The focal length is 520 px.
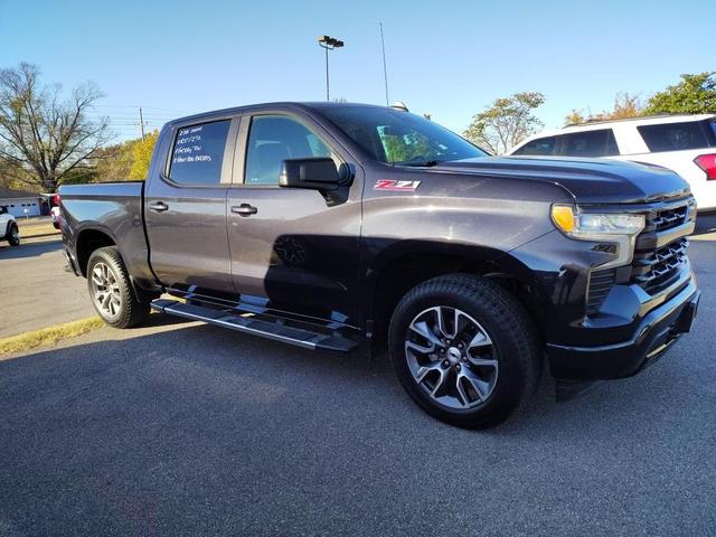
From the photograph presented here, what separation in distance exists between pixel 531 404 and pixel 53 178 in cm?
7752

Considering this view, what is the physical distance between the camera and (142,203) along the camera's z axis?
4.51m

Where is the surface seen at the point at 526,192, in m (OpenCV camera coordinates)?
(0.83, -0.37, 2.55)

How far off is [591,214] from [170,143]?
3548mm

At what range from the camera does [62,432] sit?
306 cm

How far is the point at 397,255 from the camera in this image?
9.76 ft

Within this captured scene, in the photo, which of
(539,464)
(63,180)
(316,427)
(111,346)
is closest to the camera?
(539,464)

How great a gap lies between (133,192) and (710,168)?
826 centimetres

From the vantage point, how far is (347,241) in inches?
125

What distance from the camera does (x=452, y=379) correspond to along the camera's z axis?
291cm

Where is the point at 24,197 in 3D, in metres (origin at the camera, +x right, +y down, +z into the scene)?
(-43.26, -9.20, 67.12)

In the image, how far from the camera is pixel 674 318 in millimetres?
2773

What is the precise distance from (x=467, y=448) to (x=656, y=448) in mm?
927

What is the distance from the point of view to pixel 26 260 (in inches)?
478

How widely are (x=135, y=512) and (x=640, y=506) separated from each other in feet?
7.14

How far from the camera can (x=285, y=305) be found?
3.67 metres

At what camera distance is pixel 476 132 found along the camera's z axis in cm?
4334

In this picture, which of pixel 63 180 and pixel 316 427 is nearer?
pixel 316 427

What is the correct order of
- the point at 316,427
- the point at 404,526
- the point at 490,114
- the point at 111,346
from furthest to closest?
the point at 490,114 → the point at 111,346 → the point at 316,427 → the point at 404,526

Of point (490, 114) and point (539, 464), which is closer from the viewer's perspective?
point (539, 464)

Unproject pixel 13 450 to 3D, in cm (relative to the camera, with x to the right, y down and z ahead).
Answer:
(-191, 101, 288)

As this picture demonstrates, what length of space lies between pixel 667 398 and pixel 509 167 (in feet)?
5.47
